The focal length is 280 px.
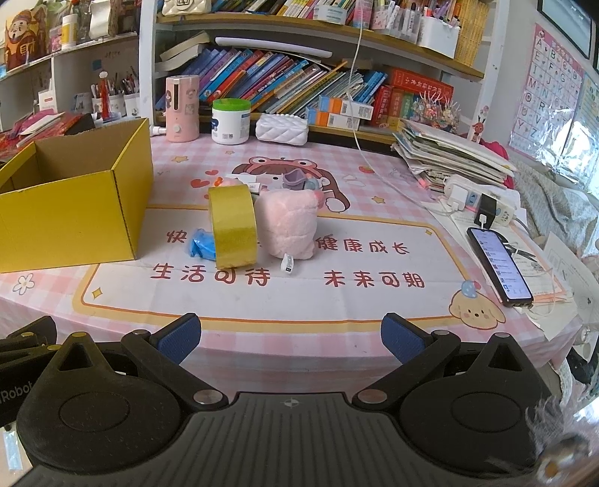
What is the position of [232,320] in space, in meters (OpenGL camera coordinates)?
(-0.055, -0.070, -0.262)

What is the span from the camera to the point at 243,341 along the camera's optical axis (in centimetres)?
24.6

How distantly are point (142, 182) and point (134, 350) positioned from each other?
0.35m

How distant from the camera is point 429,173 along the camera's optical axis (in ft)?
1.84

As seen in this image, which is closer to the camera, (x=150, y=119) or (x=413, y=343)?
(x=413, y=343)

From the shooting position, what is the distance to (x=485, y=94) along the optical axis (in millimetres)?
570

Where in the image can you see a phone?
(500,266)

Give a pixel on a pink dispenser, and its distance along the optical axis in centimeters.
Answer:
(182, 109), 55.9 centimeters

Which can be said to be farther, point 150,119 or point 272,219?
point 150,119

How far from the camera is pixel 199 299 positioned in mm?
275

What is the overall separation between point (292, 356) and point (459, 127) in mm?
855

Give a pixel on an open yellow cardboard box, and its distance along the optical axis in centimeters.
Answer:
(71,210), 23.1 centimeters

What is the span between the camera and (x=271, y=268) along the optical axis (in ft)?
1.06

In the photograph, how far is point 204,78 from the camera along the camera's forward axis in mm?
657

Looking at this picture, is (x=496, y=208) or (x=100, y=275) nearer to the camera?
(x=100, y=275)

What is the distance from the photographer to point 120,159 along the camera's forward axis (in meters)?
0.25

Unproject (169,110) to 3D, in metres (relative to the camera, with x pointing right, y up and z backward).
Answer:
(-0.283, 0.326, -0.559)

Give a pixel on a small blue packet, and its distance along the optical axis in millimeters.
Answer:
[202, 244], 301 millimeters

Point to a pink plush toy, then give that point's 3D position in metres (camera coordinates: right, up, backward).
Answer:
(288, 225), at (0.000, 0.025, -0.295)

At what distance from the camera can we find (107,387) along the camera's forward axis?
0.168ft

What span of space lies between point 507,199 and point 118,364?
68.4 cm

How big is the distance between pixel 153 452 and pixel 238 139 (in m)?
0.65
